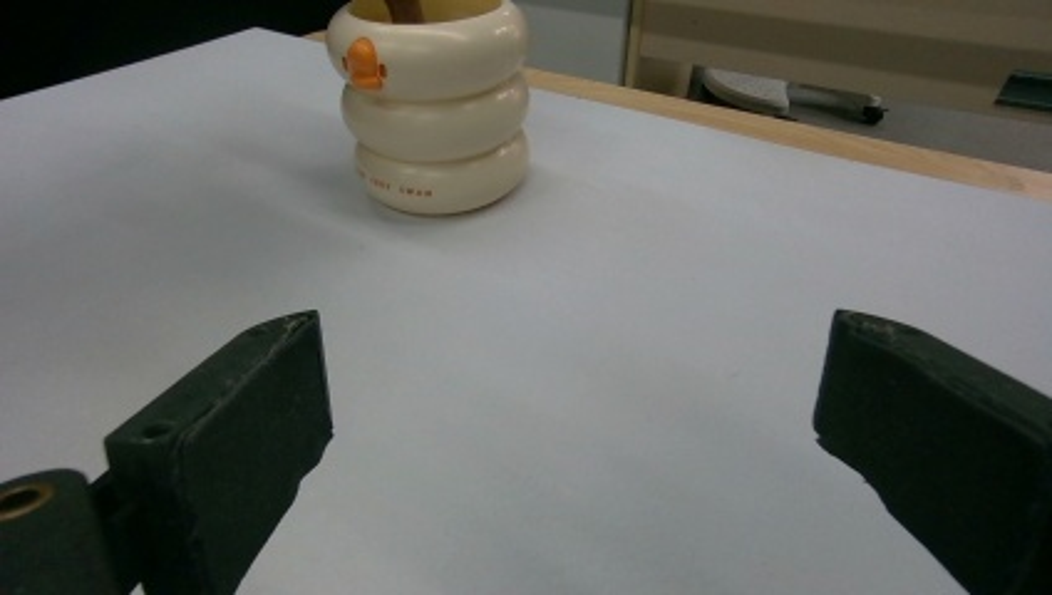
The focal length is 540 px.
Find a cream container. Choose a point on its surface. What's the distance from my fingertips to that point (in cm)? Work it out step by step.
Where the fingertips would meet: pixel (567, 338), depth: about 11.2 cm
Cream container: pixel (435, 92), depth: about 25.4 cm
Forward = object depth - fingertip depth = 25.4 - 11.2 = 14.2 cm
Right of the fingertips: about -5.1 cm
Down from the fingertips: about -10.6 cm
Distance = sqrt(forward^2 + right^2 + down^2) = sqrt(14.2^2 + (-5.1)^2 + (-10.6)^2) = 18.4 cm
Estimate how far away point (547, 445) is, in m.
0.194
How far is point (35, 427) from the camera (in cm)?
20.0
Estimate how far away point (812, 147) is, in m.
0.394
